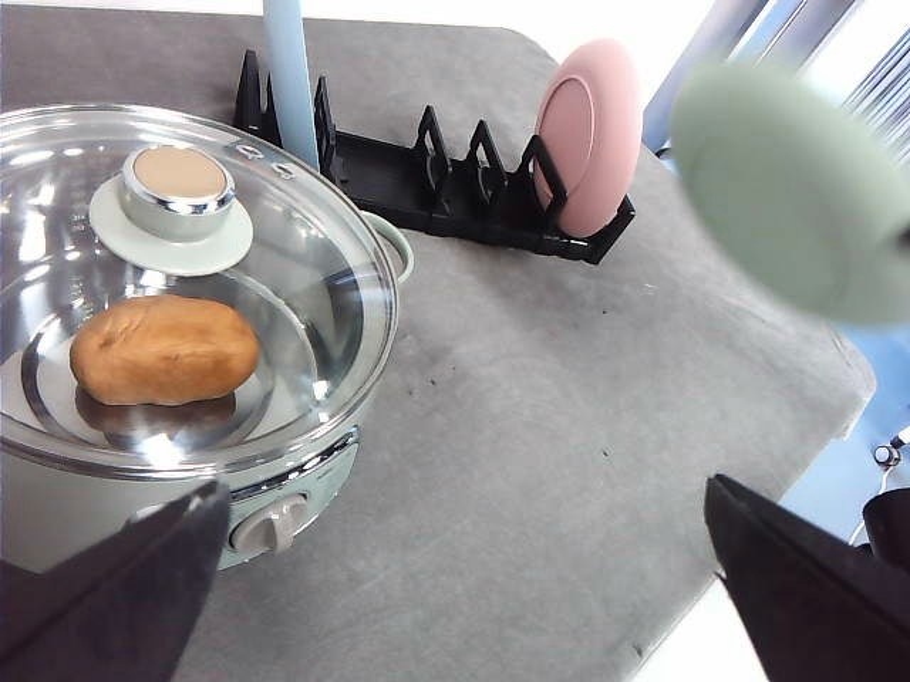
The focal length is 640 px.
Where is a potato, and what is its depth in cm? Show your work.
Position in the image: (165, 348)
Endpoints: (164, 294), (164, 405)
Span in pixels = 405 - 294 = 111 px
Physical span ~ 6.2 cm
Depth = focal length * physical span / span in pixels = 640 * 6.2 / 111 = 35.7 cm
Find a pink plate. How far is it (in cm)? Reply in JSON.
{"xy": [590, 135], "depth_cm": 63.6}
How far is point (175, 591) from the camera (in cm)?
9.6
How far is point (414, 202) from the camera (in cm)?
68.3
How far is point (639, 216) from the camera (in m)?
0.89
